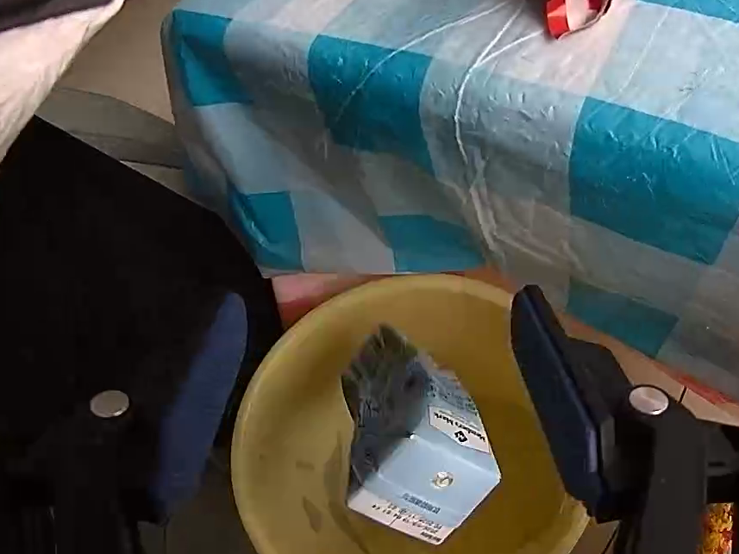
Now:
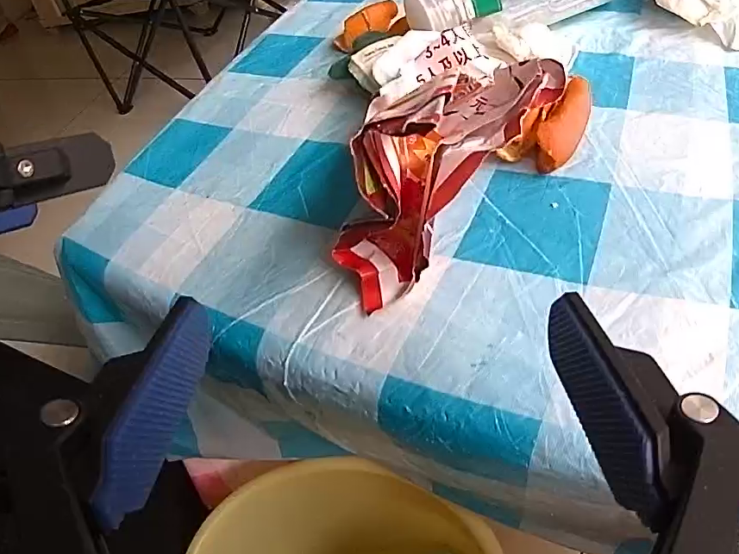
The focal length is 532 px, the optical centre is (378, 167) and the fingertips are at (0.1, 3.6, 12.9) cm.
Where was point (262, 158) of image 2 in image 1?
out of view
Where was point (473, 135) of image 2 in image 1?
out of view
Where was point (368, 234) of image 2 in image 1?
out of view
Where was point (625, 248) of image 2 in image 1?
out of view
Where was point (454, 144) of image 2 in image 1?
out of view
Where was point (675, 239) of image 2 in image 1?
out of view
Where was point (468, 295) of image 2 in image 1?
[661, 29]
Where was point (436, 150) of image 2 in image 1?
out of view
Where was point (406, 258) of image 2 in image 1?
out of view
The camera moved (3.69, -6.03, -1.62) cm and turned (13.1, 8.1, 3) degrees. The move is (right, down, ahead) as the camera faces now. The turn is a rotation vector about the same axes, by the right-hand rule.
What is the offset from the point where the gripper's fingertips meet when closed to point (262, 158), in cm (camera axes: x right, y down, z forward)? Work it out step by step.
Match in image 1: out of view, so can't triangulate
Estimated depth ≈ 29.2 cm
Right of the camera = (x − centre x) × depth / focal length = (262 − 378) × 29.2 / 532 = -6.4 cm
Down from the camera = (y − centre y) × depth / focal length = (158 − 167) × 29.2 / 532 = -0.5 cm
From the fingertips = (right, down, depth) − fingertips = (-6.4, -0.5, 29.2) − (0.1, 3.6, 12.9) = (-6.5, -4.1, 16.3) cm
Between the fingers? no
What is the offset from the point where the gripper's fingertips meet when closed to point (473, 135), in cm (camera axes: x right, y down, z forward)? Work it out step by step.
Match in image 1: out of view, so can't triangulate
Estimated depth ≈ 18.6 cm
Right of the camera = (x − centre x) × depth / focal length = (473 − 378) × 18.6 / 532 = 3.3 cm
Down from the camera = (y − centre y) × depth / focal length = (135 − 167) × 18.6 / 532 = -1.1 cm
From the fingertips = (right, down, depth) − fingertips = (3.3, -1.1, 18.6) − (0.1, 3.6, 12.9) = (3.2, -4.7, 5.7) cm
Between the fingers? no
